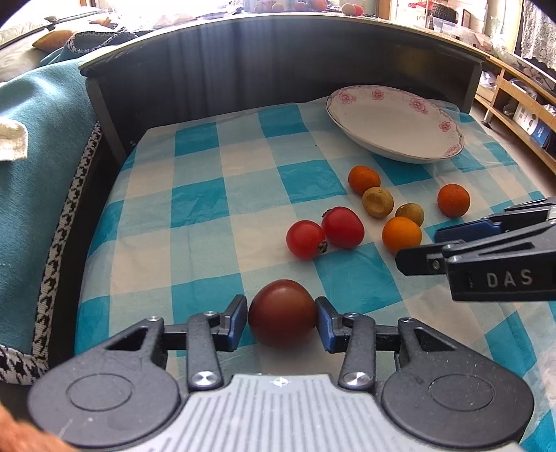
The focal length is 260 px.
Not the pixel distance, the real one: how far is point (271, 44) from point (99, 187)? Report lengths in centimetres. Approx. 29.3 centimetres
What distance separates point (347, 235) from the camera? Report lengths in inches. Approx. 7.7 inches
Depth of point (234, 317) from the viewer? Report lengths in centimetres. Approx. 11.2 centimetres
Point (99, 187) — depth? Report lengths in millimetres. Approx. 285 millimetres
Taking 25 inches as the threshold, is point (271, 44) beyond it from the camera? No
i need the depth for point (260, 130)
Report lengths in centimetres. Approx. 30.6 centimetres
